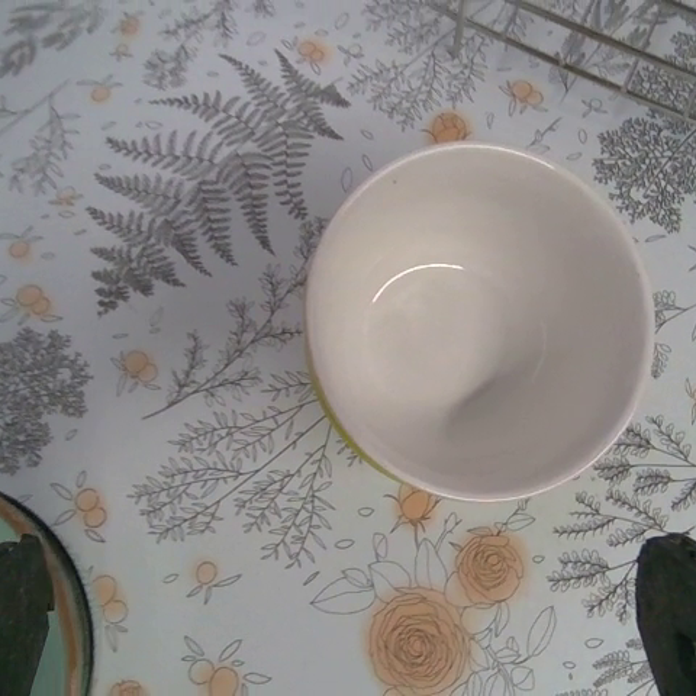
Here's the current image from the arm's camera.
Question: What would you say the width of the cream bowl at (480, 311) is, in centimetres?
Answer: 11.2

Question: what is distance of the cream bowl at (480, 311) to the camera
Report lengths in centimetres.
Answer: 24.9

